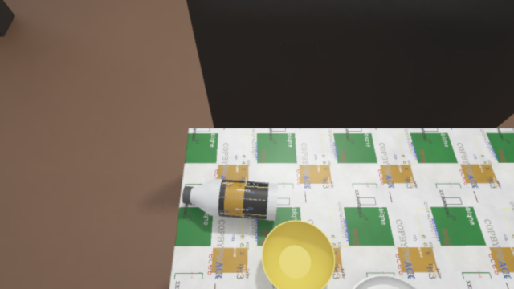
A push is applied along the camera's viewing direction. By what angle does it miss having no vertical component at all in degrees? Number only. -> 61
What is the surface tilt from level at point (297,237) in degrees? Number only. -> 46
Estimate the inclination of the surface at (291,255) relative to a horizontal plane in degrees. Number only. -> 0
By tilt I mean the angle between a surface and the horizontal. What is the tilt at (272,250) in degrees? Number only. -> 50
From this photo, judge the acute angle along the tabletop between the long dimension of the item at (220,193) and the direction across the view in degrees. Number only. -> 5
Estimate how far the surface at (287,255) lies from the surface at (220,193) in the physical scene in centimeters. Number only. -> 15
